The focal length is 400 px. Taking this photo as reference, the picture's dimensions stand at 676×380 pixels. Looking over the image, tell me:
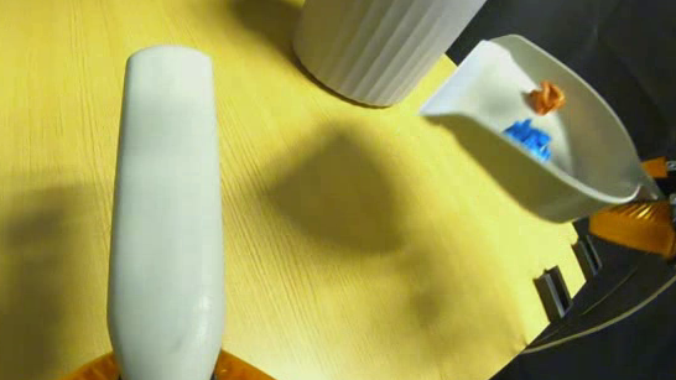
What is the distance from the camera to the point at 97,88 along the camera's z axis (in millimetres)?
274

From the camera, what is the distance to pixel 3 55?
24.2 centimetres

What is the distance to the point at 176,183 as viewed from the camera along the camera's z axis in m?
0.12

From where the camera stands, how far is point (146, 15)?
356mm

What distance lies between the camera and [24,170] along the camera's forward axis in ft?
0.68

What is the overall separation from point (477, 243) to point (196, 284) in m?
0.35

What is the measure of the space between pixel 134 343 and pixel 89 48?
0.33 metres

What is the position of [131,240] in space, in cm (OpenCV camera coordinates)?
(-5.9, 1.8, 10.4)

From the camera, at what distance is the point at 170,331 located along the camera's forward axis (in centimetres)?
9.9

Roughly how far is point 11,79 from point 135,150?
25.1 centimetres

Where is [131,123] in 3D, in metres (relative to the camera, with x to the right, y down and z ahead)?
(-0.069, -0.026, 0.119)

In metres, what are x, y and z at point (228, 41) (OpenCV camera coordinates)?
(-0.107, -0.182, 0.388)

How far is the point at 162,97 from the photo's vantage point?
127 mm

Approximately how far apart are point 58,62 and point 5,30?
0.296 ft

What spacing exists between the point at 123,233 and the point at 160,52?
8.2 cm

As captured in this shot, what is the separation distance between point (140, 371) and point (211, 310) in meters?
0.03

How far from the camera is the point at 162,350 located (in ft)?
0.32

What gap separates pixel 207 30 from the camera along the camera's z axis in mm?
384
